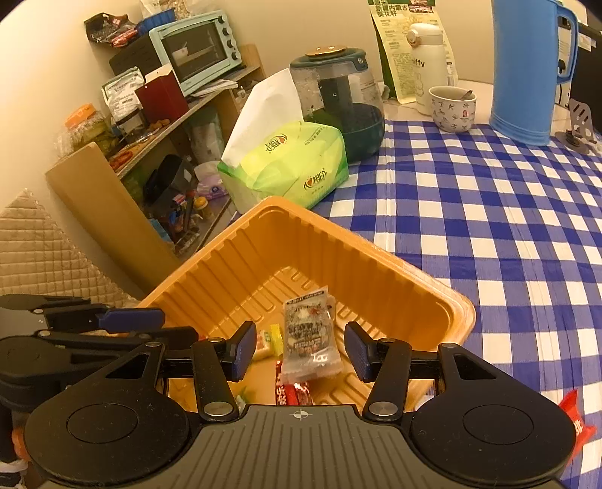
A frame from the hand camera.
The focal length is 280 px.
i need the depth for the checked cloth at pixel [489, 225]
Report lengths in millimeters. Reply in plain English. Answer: I'd say 262 mm.
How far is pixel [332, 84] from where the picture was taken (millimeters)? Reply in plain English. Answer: 301 mm.
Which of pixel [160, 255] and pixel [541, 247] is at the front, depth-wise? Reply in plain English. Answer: Pixel [541, 247], it seems.
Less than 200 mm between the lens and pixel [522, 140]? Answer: Nope
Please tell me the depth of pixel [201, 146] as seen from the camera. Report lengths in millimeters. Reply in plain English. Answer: Somewhere near 1024 mm.
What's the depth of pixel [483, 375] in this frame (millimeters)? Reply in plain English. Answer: Roughly 65 mm from the viewpoint.
